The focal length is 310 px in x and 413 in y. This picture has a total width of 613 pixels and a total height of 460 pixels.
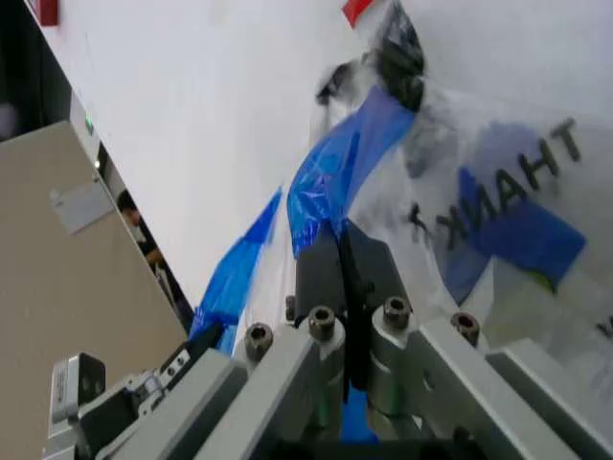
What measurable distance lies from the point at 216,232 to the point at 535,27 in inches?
24.04

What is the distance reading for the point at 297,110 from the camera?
1.591 feet

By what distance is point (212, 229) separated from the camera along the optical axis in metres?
0.718

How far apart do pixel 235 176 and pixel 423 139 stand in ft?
1.250

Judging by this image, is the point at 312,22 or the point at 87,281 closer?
the point at 312,22

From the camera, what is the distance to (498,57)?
1.049 feet

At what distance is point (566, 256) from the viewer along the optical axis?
11.98 inches

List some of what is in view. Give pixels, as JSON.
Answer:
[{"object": "blue handle", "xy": [335, 176]}]

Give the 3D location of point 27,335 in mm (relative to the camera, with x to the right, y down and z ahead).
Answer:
(-1426, 400, 1569)

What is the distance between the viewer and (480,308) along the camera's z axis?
34.2cm

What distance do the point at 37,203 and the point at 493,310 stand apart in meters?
2.322

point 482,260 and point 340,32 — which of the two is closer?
point 482,260

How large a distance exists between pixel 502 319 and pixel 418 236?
11.0cm

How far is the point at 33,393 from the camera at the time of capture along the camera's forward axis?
4.973ft

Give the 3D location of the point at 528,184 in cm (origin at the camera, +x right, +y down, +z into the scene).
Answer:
(22.3, -3.5, 30.6)

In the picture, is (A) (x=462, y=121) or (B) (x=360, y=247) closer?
(B) (x=360, y=247)

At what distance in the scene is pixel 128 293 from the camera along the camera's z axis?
1997 mm

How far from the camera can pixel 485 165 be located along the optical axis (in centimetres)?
32.2
